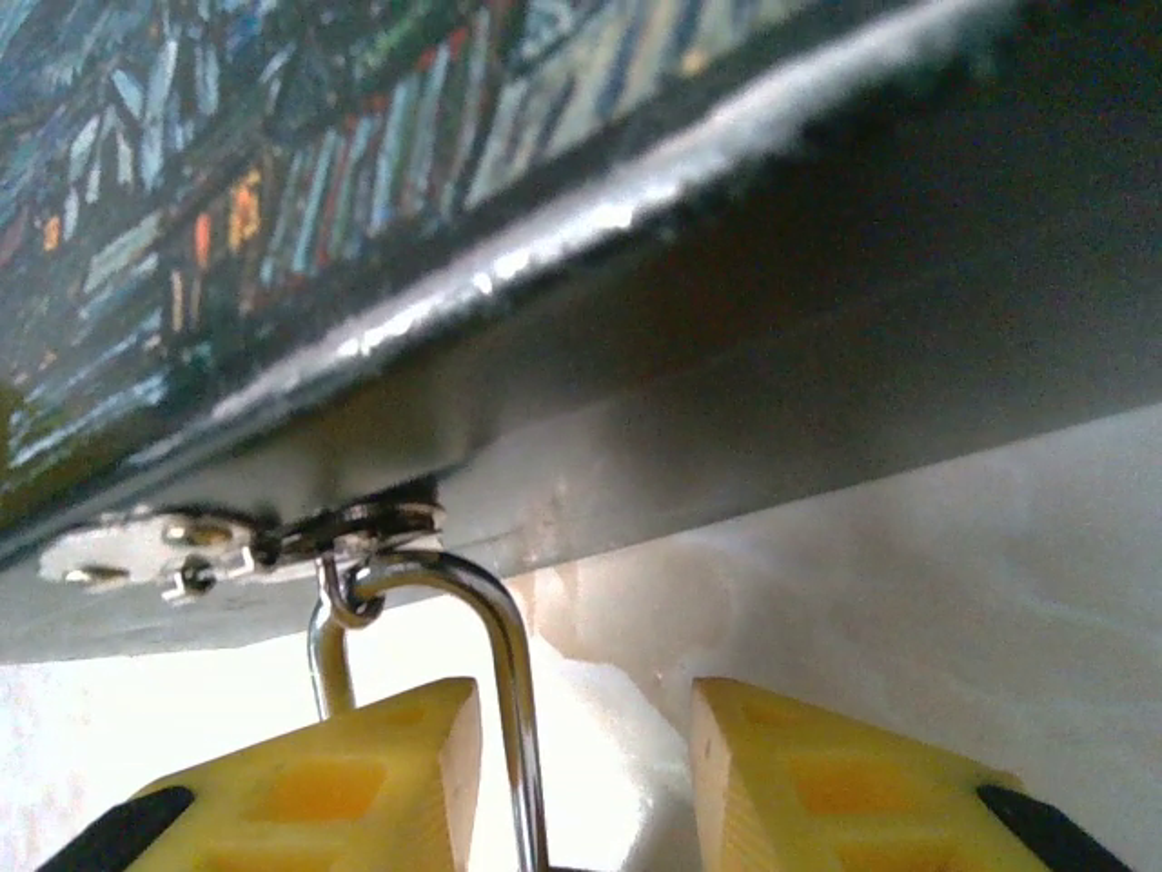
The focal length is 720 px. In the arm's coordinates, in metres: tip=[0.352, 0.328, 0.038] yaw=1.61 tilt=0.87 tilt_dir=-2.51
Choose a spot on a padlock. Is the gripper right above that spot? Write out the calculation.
Padlock: at (514, 702)
Where the gripper would land: (673, 696)
Error right in the image ≈ -0.006 m
Error up in the image ≈ 0.002 m
Image right, in the arm's axes = (cos(yaw), sin(yaw)) = (cos(1.61), sin(1.61)) = (-0.039, 0.999)
Image up, in the arm's axes = (-sin(yaw), cos(yaw)) = (-0.999, -0.039)
Move = error right × image right + error up × image up = -0.006 × (-0.039, 0.999) + 0.002 × (-0.999, -0.039) = (-0.002, -0.006) m
Goal = tip + move = (0.352, 0.328) + (-0.002, -0.006) = (0.350, 0.322) m
Length of the move = √((-0.002)² + (-0.006)²) = 0.006 m
Lined up (within 0.02 m)? 0.006 < 0.02, so yes
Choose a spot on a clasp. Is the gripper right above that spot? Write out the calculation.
Clasp: at (347, 529)
Where the gripper would land: (673, 696)
Error right in the image ≈ -0.001 m
Error up in the image ≈ 0.020 m
Image right, in the arm's axes = (cos(yaw), sin(yaw)) = (cos(1.61), sin(1.61)) = (-0.039, 0.999)
Image up, in the arm's axes = (-sin(yaw), cos(yaw)) = (-0.999, -0.039)
Move = error right × image right + error up × image up = -0.001 × (-0.039, 0.999) + 0.020 × (-0.999, -0.039) = (-0.020, -0.002) m
Goal = tip + move = (0.352, 0.328) + (-0.020, -0.002) = (0.332, 0.326) m
Length of the move = √((-0.020)² + (-0.002)²) = 0.02010 m
Lined up (within 0.02 m)? 0.02010 ≥ 0.02, so no
